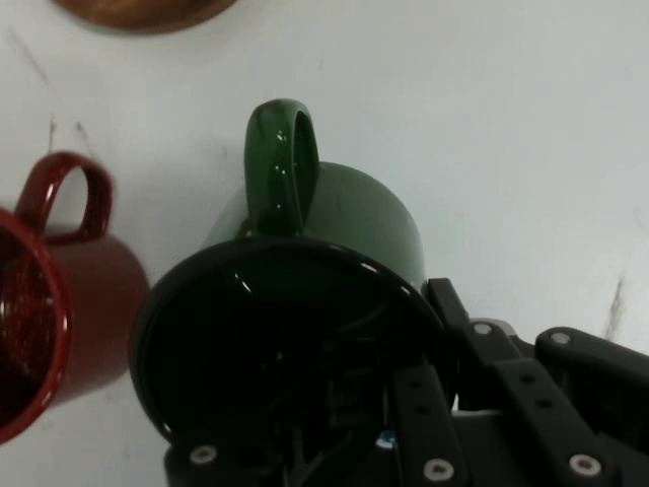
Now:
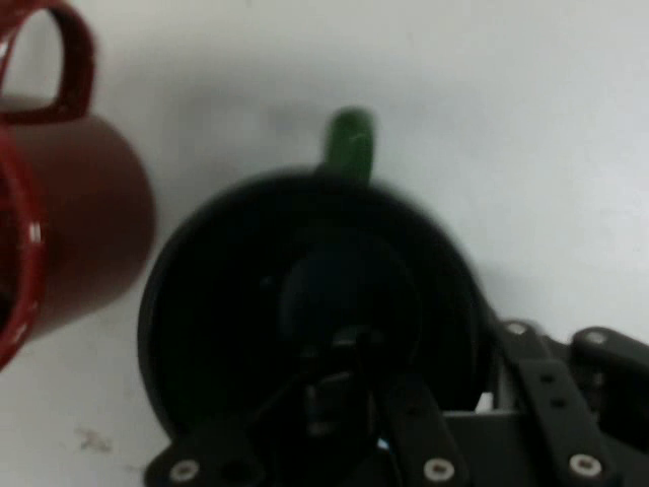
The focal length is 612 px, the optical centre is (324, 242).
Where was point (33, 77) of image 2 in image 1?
[66, 210]
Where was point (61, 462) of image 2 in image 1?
out of view
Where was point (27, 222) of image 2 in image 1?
[61, 316]
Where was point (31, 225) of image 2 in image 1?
[63, 317]
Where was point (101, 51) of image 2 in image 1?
[117, 189]
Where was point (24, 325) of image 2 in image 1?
[50, 392]
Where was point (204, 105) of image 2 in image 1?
[191, 229]
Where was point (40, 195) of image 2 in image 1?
[69, 296]
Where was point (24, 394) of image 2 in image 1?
[41, 458]
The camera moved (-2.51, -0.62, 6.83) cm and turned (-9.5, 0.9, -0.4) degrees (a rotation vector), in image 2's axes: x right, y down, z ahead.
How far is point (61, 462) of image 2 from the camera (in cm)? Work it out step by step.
In image 1: out of view, so can't triangulate
Depth by eye ≈ 24.2 cm
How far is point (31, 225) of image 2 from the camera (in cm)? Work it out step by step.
In image 1: (63, 317)
Lens distortion: small
Corrected for the turn = (63, 317) rotated by (9.5, -0.9, 0.4) degrees = (53, 213)
Disparity in x = 53 − 31 = 22 px
Pixels from centre = 53 − 324 = -271 px
Depth = (focal length × move right − pixels from centre × move ahead) / disparity = (612 × (-2.51) − (-271) × 6.83) / 22 = (-1536.12 − (-1850.93)) / 22 = 314.81 / 22 = 14.3 cm
